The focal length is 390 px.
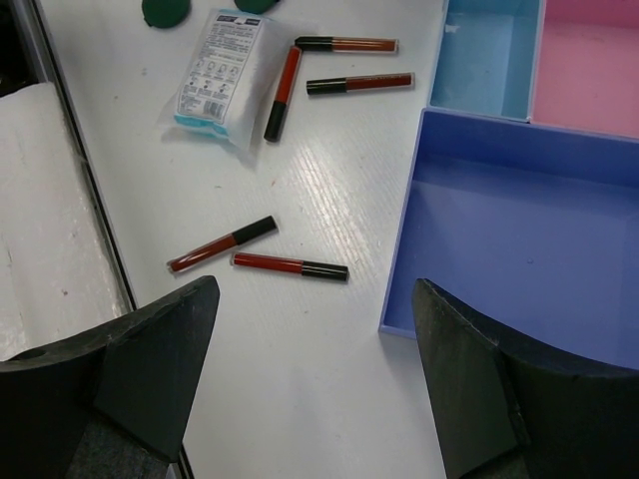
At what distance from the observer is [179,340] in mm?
113

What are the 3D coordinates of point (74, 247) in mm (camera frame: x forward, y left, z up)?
(367, 241, -11)

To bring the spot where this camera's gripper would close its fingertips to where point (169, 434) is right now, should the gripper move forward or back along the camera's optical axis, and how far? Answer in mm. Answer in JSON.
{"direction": "back", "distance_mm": 42}

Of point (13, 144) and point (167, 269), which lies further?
point (13, 144)

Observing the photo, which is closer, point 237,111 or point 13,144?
point 237,111

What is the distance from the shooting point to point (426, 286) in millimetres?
132

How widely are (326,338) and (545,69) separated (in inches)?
12.51

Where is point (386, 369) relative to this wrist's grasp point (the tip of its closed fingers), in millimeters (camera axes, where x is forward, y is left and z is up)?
(167, -53, -88)

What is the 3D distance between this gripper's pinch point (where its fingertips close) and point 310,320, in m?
0.191

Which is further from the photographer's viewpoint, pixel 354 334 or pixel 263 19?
pixel 263 19

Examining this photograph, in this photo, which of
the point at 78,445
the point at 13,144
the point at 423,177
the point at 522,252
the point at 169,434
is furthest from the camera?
the point at 13,144

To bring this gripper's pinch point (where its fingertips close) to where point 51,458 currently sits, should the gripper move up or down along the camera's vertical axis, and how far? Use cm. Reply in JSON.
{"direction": "down", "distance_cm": 1.8}

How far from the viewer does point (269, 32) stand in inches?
14.34

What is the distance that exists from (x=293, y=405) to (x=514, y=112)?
29.9 cm

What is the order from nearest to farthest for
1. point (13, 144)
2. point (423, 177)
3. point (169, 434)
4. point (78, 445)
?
point (78, 445) → point (169, 434) → point (423, 177) → point (13, 144)

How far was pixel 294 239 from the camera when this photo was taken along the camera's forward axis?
1.153ft

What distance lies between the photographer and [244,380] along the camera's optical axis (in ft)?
1.069

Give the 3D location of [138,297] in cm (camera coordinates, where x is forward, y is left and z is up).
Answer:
(35.4, 17.3, -5.6)

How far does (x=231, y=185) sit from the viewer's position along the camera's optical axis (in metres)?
0.372

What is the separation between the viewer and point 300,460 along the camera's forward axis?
306 millimetres

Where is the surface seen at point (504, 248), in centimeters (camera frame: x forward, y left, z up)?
(32.5, -14.7, -1.0)

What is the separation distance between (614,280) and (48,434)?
0.369 meters

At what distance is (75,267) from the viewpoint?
0.362 meters

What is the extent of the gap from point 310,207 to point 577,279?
231 mm

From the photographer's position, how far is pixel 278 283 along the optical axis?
13.51 inches

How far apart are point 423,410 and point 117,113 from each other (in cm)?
41.1

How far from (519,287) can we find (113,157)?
0.400 metres
